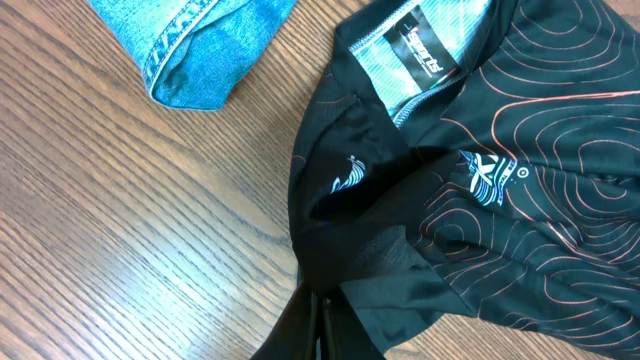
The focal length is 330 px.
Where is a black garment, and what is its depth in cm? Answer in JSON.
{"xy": [483, 225], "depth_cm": 23.4}
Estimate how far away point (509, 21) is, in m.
0.22
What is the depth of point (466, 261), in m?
0.23
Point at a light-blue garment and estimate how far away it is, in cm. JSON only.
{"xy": [194, 41], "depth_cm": 19.6}
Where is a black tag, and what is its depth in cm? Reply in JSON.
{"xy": [427, 60], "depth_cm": 21.9}
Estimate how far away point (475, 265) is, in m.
0.24
